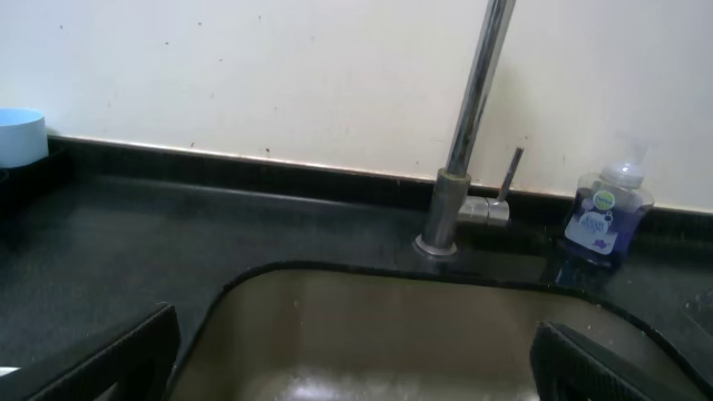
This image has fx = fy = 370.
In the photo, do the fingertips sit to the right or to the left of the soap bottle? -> left
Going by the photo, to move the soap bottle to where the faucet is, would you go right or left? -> left
